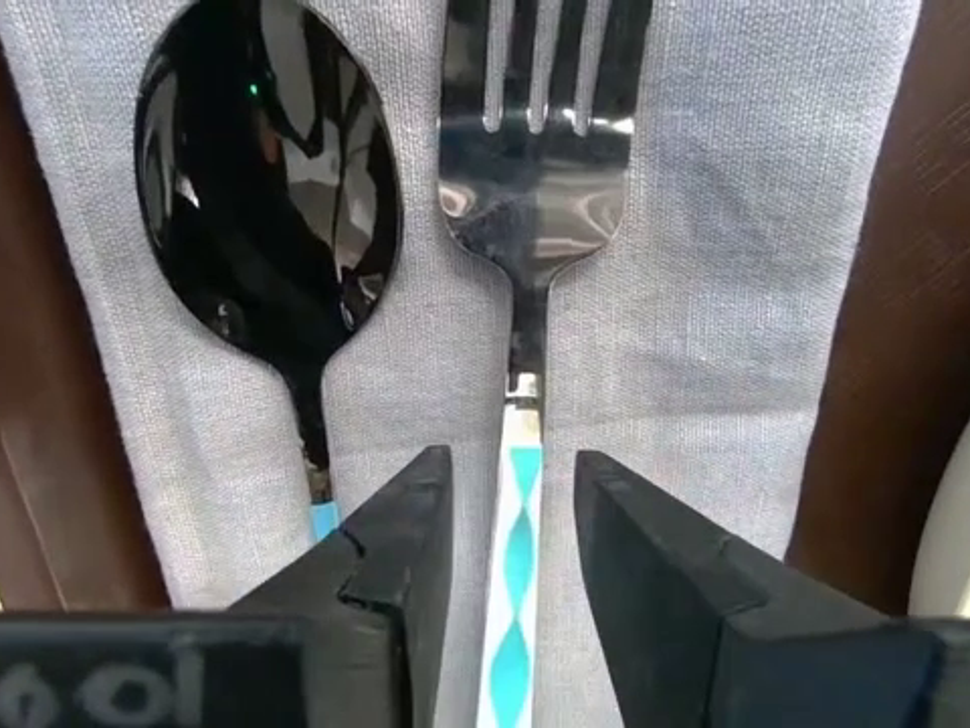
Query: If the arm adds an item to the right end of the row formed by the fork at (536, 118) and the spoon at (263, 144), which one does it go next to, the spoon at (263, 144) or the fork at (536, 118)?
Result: the fork
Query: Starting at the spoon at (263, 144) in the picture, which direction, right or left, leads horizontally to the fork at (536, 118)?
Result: right
